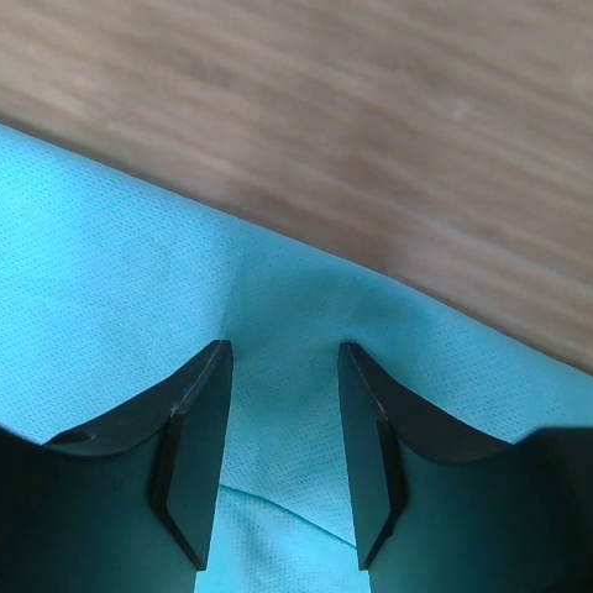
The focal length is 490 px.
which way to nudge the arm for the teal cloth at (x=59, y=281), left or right left
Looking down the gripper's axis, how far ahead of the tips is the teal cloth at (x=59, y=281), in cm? 1.6cm
